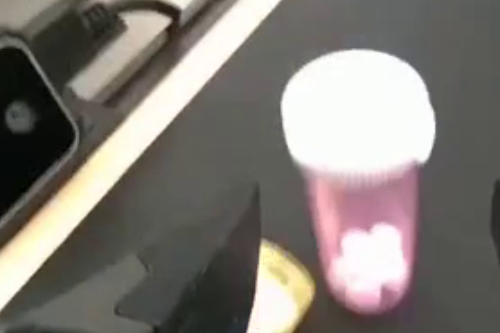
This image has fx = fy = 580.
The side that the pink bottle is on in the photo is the right.
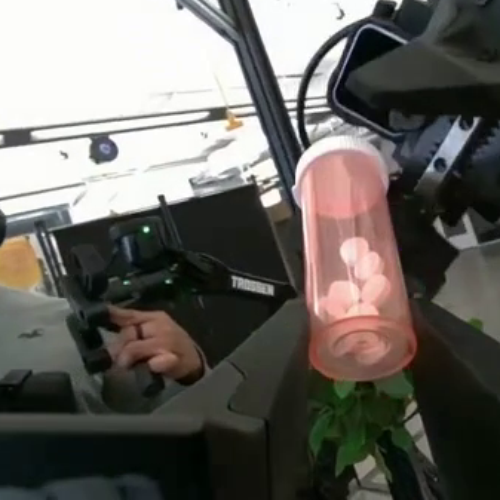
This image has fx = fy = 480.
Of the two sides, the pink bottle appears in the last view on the right.
